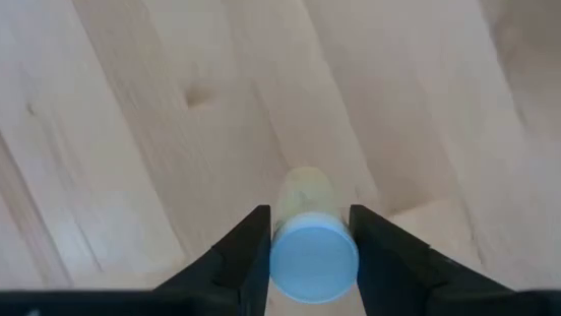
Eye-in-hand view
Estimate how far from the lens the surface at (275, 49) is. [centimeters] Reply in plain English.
The estimated depth of the surface at (275, 49) from the camera is 20.7 cm.
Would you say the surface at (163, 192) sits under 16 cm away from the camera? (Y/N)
N
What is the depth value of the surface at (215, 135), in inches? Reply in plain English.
Looking through the camera, the surface at (215, 135) is about 8.7 in away.
